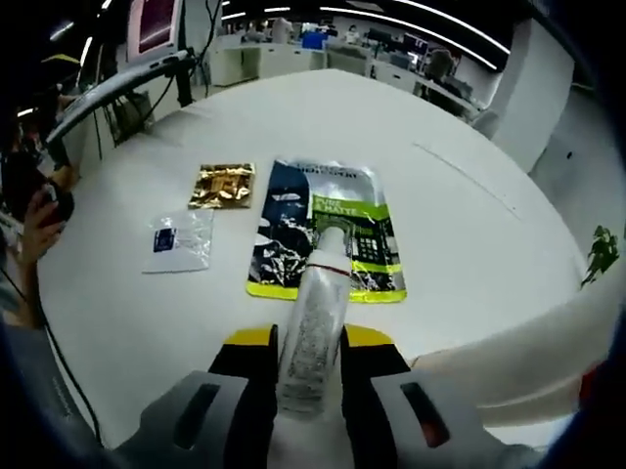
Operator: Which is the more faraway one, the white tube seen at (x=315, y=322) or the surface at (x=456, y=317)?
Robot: The surface at (x=456, y=317) lies farther out.
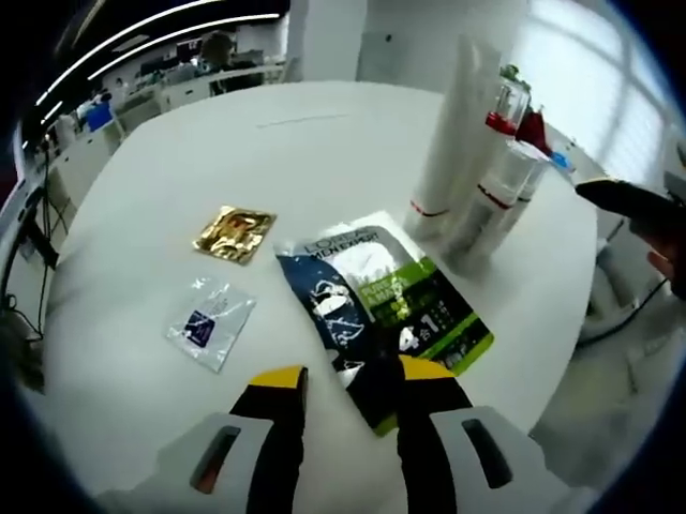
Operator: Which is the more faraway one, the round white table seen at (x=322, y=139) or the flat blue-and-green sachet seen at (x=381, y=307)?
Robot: The round white table lies farther out.
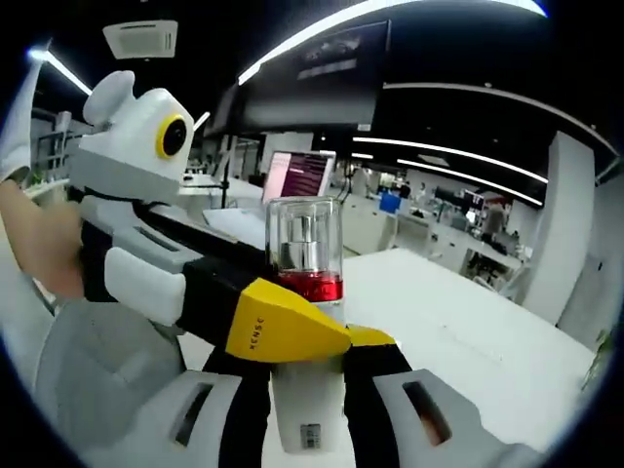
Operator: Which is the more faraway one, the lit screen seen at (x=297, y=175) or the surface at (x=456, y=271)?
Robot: The surface at (x=456, y=271) lies farther out.
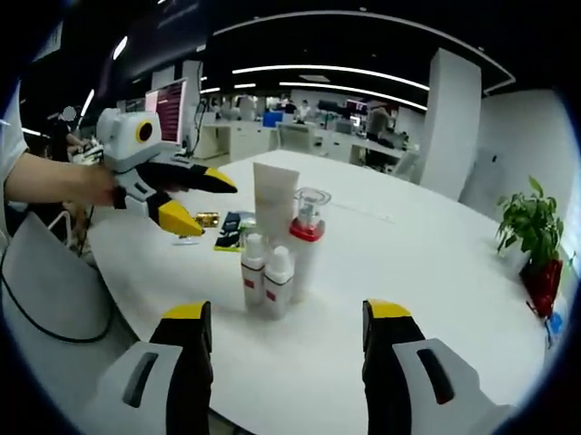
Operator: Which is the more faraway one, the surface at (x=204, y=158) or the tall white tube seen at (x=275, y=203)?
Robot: The surface at (x=204, y=158) lies farther out.
